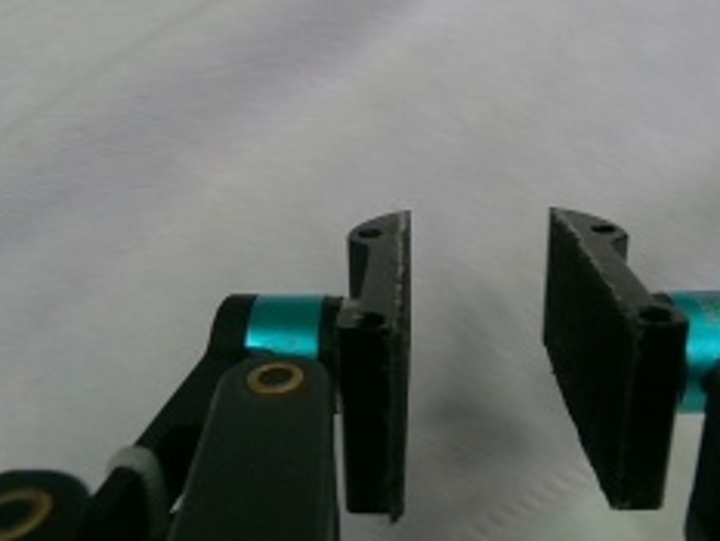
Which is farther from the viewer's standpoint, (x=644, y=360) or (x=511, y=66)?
(x=511, y=66)

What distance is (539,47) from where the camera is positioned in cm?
16.1

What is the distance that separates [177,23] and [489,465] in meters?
0.134

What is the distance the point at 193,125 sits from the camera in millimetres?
161

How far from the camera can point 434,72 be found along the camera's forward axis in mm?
160

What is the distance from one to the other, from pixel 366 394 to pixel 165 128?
0.107 meters

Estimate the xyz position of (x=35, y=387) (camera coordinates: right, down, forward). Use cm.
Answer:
(-6.5, 2.3, 14.0)

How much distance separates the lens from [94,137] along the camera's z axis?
162mm

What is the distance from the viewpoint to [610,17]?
0.162 metres

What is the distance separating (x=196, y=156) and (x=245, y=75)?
0.025 metres

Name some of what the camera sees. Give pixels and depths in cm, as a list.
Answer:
- towel (224, 60): 16.8 cm

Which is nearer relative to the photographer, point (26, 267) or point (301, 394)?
point (301, 394)

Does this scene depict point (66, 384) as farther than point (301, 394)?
Yes

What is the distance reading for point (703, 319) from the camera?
0.077 metres

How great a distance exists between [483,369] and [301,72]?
0.084 metres

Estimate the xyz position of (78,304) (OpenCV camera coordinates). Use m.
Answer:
(-0.059, 0.007, 0.145)

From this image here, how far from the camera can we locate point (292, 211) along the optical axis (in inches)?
5.83

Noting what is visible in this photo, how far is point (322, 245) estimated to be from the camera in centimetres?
14.4
